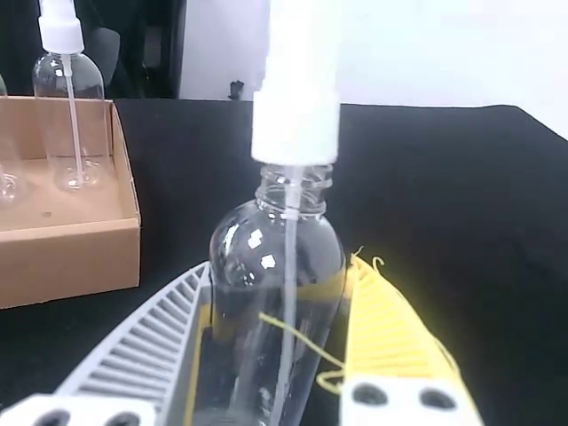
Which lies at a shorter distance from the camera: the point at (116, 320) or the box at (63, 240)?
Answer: The box at (63, 240).
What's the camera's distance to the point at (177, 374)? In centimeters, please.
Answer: Roughly 8.6 cm.
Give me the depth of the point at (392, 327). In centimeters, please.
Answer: Roughly 10.0 cm.
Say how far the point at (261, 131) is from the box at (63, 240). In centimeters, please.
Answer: Roughly 15.0 cm.
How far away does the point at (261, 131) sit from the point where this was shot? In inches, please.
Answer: Roughly 4.2 in.
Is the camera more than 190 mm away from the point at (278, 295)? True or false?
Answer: False.
